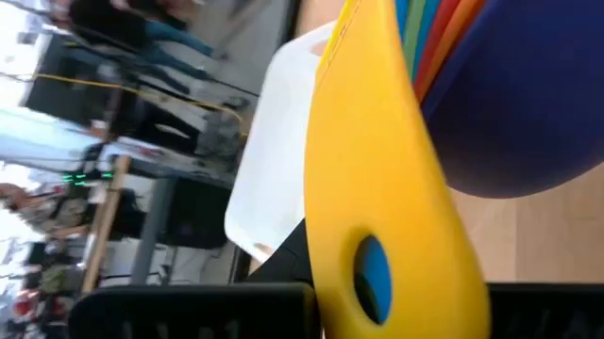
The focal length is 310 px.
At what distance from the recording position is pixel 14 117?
2.588m

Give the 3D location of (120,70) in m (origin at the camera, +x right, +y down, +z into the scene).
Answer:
(-1.706, -0.951, 2.805)

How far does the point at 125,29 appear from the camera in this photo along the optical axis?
2786mm

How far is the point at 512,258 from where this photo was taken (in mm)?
167

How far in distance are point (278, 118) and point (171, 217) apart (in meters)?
2.366

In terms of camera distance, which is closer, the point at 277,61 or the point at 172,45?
the point at 277,61

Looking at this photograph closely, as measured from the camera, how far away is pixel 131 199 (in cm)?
274.4

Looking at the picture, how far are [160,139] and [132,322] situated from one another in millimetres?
3261

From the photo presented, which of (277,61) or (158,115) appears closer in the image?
(277,61)

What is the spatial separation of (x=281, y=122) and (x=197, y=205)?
2.372 meters

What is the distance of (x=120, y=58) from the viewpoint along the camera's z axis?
2.806 metres

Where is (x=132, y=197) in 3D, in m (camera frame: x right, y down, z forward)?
(-1.555, 0.225, 2.749)

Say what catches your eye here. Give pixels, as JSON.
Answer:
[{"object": "yellow handle", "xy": [378, 188]}, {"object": "dark blue cup", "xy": [528, 94]}]

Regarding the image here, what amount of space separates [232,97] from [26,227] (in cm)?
210.3

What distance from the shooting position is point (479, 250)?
0.182 m

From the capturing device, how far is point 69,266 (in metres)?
2.616

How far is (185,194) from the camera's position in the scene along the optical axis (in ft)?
8.203

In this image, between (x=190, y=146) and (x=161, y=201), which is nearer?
(x=161, y=201)
